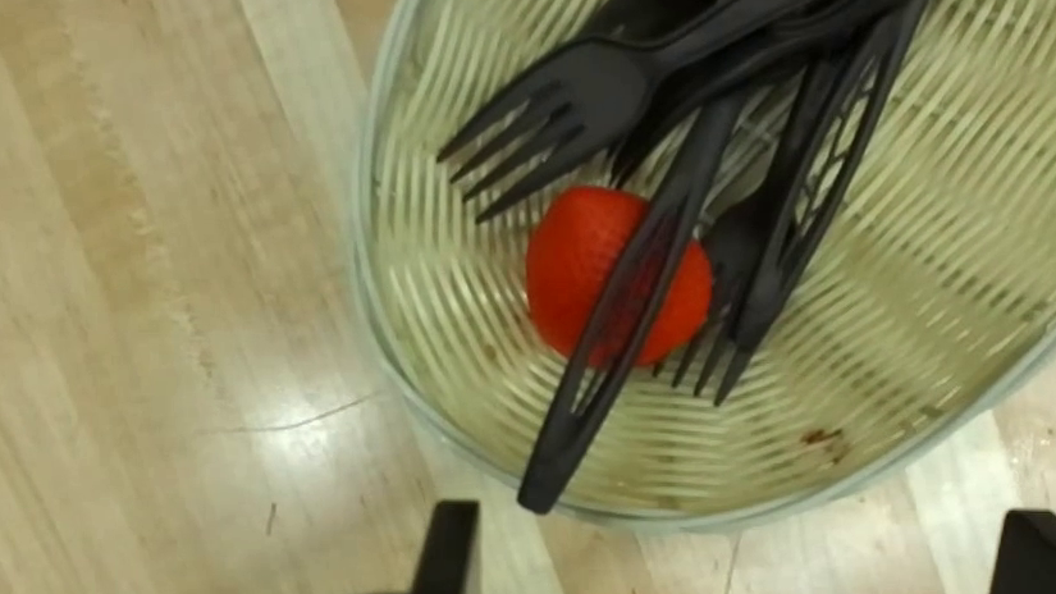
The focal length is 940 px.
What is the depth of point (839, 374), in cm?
23.1
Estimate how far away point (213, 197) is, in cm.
28.9
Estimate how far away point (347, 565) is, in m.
0.308
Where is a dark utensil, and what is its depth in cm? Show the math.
Position in the image: (650, 259)
Edge pixels: (533, 510), (726, 98)
Apparent size = sqrt((726 - 533)^2 + (510 - 98)^2) = 455 px
True size: about 10.4 cm
Distance = focal length * true size / apparent size = 940 * 10.4 / 455 = 21.5 cm
